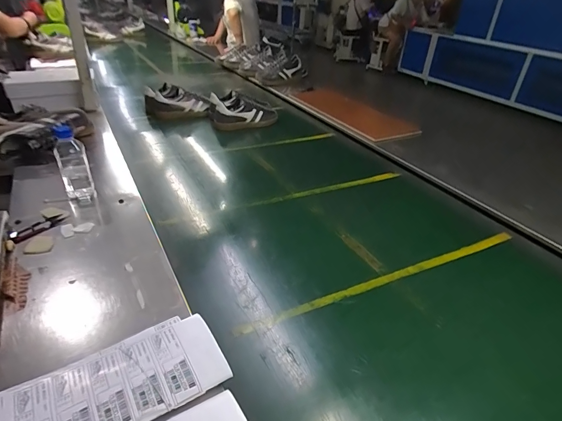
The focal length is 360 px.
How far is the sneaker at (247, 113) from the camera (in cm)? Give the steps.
Edges: (209, 116), (275, 110)
True size parallel to the image plane ≈ 26.0 cm
Size in pixels = √((275 − 209)² + (116 − 110)²) = 66 px
Distance from the camera = focal length × true size ÷ size in pixels = 360 × 26.0 ÷ 66 = 141.8 cm
